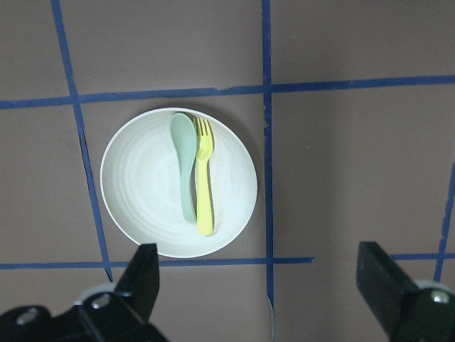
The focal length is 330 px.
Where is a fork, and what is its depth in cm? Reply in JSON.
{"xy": [204, 220], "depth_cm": 44.1}
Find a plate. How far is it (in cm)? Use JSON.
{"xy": [139, 164], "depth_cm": 43.8}
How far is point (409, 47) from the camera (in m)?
0.381
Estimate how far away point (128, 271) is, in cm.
11.9
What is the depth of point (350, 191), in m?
0.437
